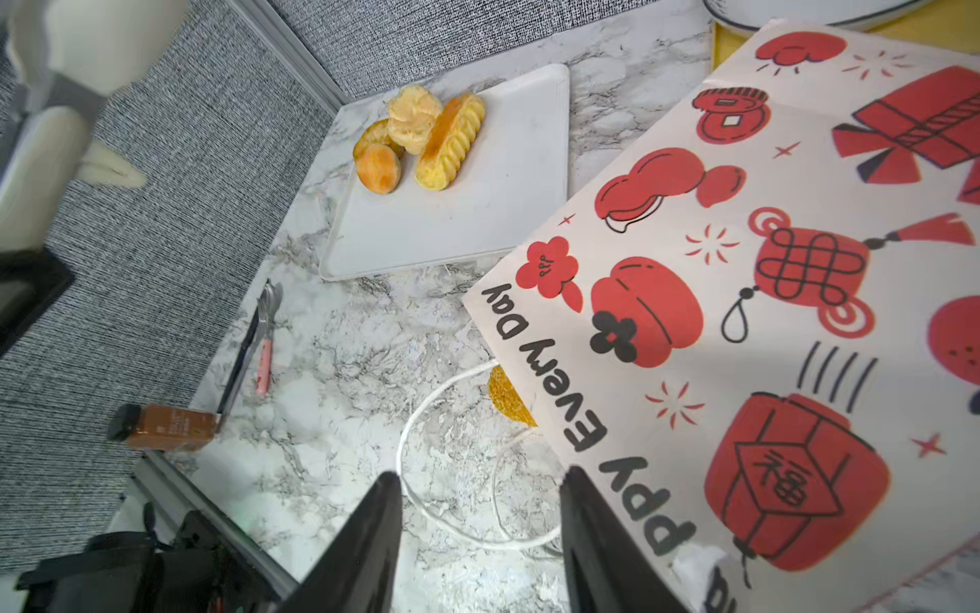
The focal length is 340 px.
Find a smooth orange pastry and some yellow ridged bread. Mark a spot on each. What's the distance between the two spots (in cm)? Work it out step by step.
Smooth orange pastry: pixel (379, 164), depth: about 51.4 cm
Yellow ridged bread: pixel (457, 126), depth: about 47.9 cm
Difference across the image: about 12.5 cm
Depth difference = 51.4 - 47.9 = 3.5 cm
Total distance = sqrt(difference across the image^2 + depth difference^2) = sqrt(12.5^2 + 3.5^2) = 13.0 cm
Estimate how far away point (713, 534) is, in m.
0.140
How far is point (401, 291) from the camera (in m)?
0.454
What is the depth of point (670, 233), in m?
0.196
